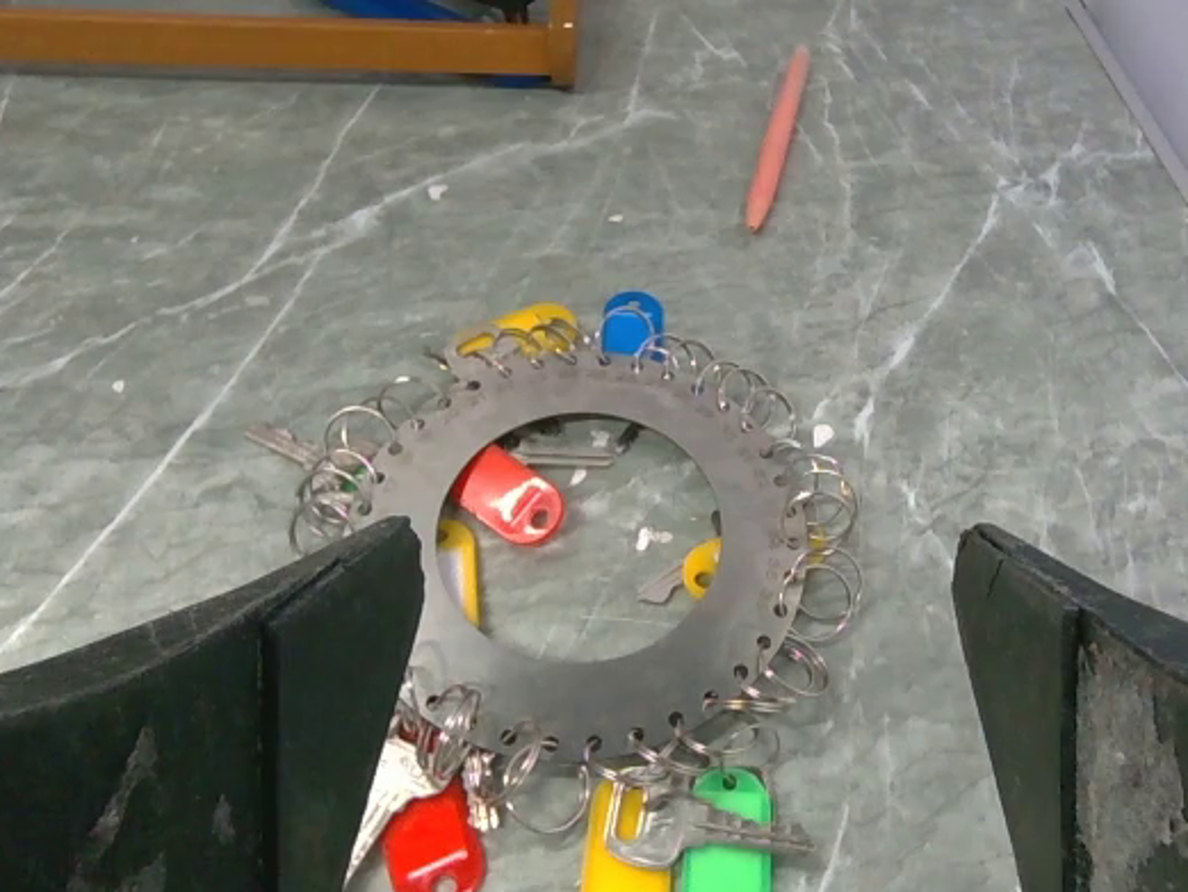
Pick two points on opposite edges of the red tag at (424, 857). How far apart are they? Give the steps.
Actual size ≈ 2.3 cm
Edges: (389, 869), (480, 840)
Apparent size = √((480 - 389)² + (869 - 840)²) = 96 px
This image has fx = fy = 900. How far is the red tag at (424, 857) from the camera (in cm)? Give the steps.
Depth = focal length · actual size / apparent size = 900 · 2.3 / 96 = 21.6 cm
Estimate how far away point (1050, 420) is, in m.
0.330
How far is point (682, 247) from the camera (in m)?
0.369
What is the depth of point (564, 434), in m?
0.307
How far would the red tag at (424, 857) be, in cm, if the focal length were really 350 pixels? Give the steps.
Depth = focal length · actual size / apparent size = 350 · 2.3 / 96 = 8.4 cm
